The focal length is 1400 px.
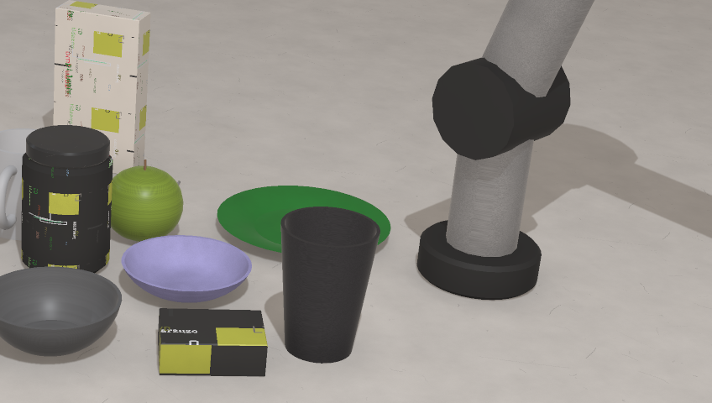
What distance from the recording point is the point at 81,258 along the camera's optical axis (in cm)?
126.6

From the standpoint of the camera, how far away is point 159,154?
62.33 inches

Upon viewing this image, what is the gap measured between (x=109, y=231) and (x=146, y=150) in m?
0.310

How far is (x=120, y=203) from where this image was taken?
1326mm

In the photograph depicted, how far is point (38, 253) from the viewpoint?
1.262 metres

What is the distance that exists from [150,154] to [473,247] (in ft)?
1.431

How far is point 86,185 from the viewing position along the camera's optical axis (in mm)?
1240

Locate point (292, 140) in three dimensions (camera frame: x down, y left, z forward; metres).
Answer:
(-0.072, 0.075, 1.666)

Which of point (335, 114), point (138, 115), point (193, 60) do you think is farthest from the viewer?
point (193, 60)

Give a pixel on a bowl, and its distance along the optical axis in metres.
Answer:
(186, 267), 1.310 metres

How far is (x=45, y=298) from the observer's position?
1197 millimetres

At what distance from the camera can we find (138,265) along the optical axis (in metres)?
1.284

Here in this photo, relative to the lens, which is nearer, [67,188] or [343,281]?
[343,281]

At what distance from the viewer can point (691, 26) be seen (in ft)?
7.776

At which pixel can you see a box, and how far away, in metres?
(103, 75), 1.476 metres

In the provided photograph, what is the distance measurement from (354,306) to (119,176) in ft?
1.008

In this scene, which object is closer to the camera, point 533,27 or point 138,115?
point 533,27

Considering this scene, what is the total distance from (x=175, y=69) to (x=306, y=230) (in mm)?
734

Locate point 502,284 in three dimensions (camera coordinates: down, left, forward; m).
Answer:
(0.077, -0.137, 1.314)
